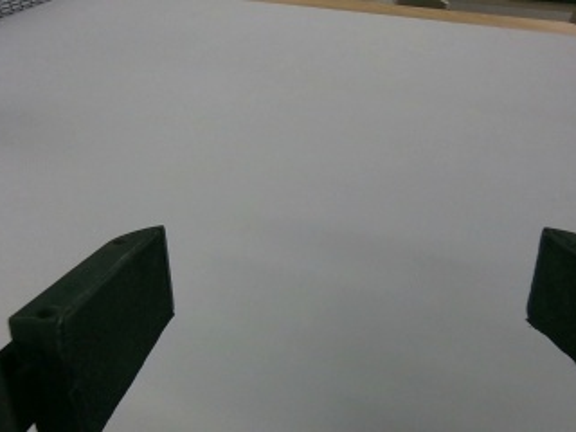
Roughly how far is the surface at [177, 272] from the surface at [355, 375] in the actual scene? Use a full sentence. The Euclidean distance from the surface at [177, 272] to the surface at [355, 375] measures 9 cm.
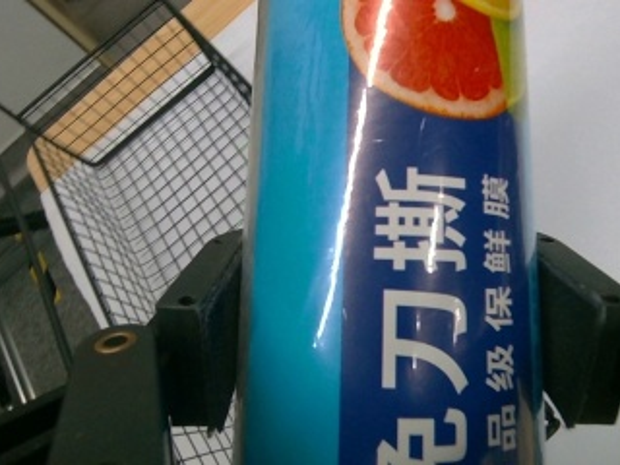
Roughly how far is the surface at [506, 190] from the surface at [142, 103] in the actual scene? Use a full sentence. The Euclidean distance from the surface at [506, 190] to the surface at [142, 103] measures 40 cm.
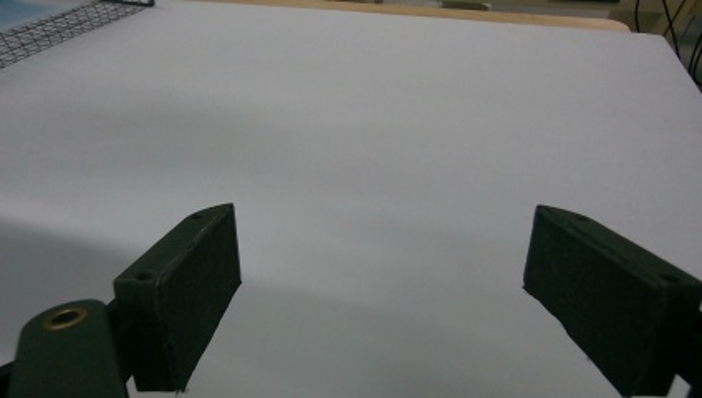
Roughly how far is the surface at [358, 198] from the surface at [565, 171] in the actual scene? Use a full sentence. The Euclidean distance from the surface at [358, 198] to the surface at [565, 171] measures 12 cm.
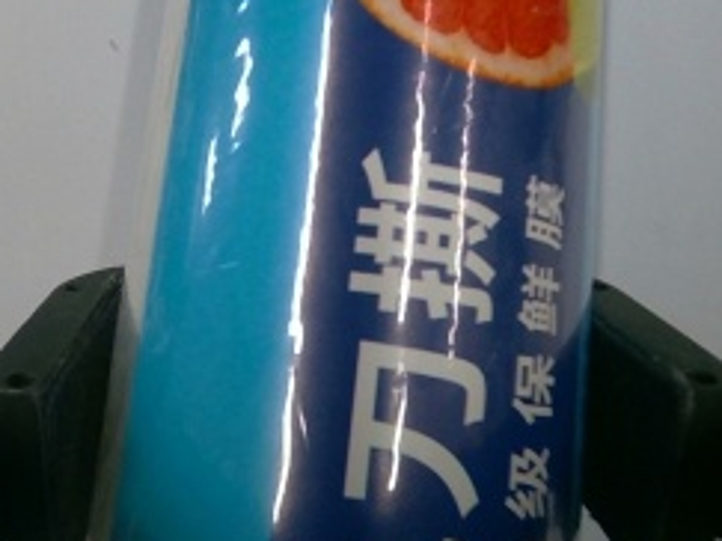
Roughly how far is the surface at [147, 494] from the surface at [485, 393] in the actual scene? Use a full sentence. The Euclidean distance from the surface at [147, 494] to the surface at [485, 393] measures 4 cm.
